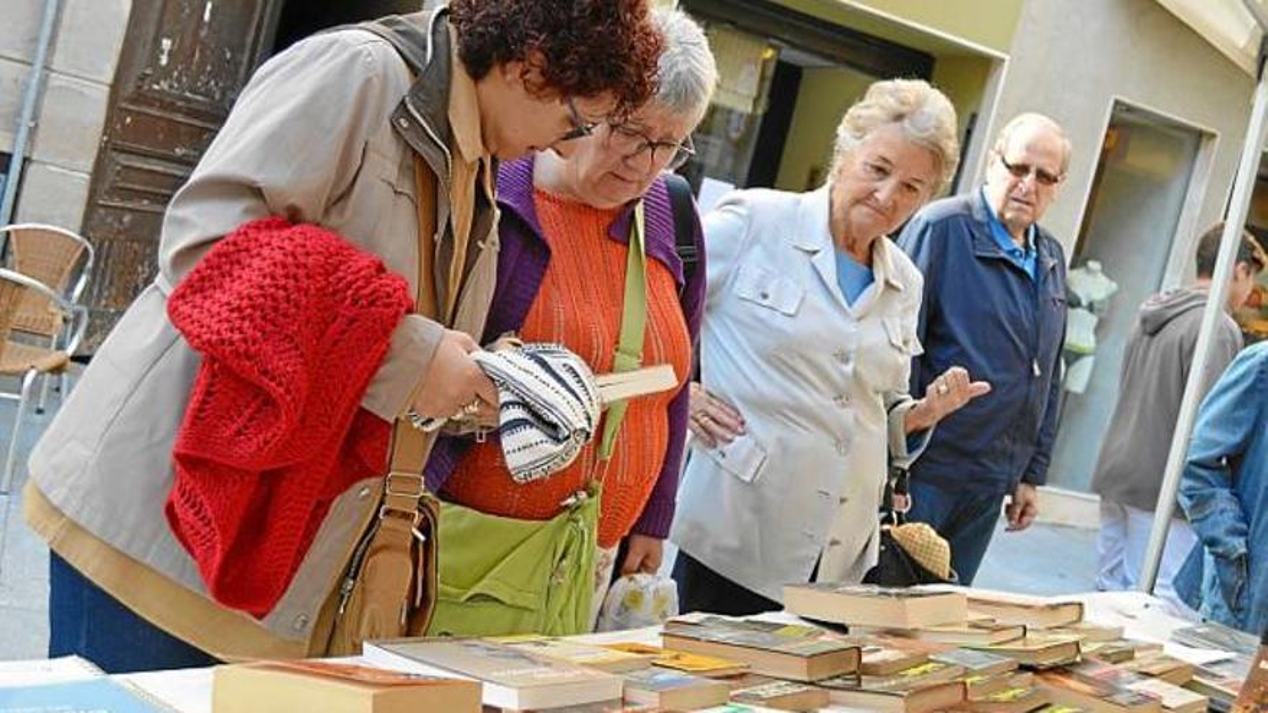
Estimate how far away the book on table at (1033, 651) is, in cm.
222.1
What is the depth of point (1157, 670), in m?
2.44
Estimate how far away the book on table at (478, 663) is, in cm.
158.1
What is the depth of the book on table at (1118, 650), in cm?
244.3
